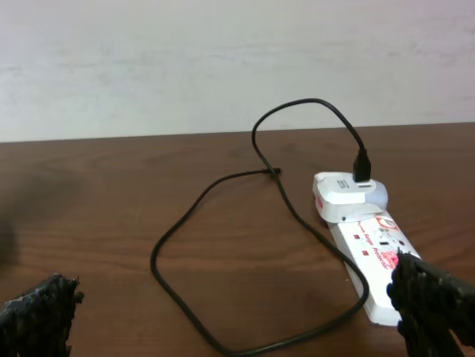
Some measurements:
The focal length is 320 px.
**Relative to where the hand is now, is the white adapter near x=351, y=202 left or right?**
right

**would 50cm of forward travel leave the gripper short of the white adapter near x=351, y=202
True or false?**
false

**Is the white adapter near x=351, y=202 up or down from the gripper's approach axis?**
down

